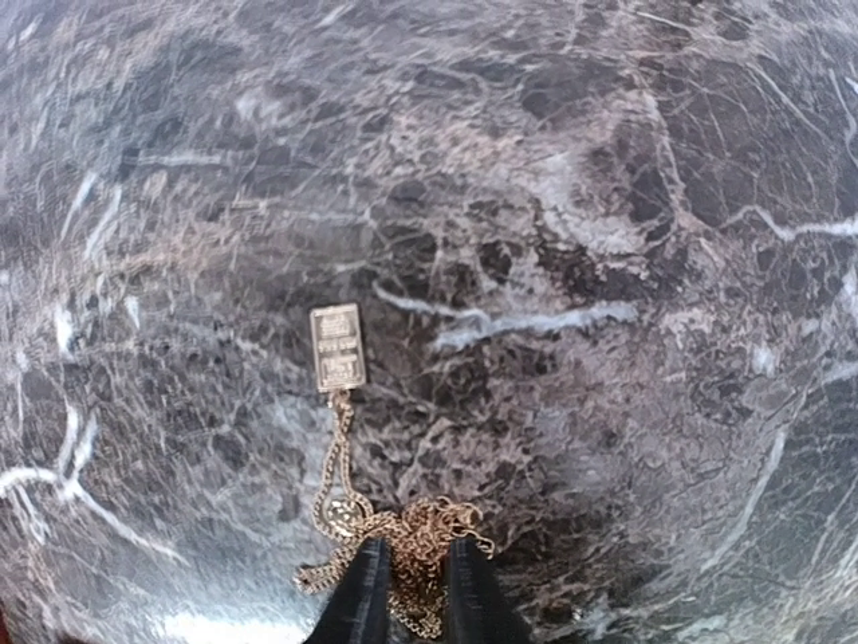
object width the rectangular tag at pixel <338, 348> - 0.011 m
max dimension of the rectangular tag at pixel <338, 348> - 0.019 m
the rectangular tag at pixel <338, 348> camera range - 0.103 m
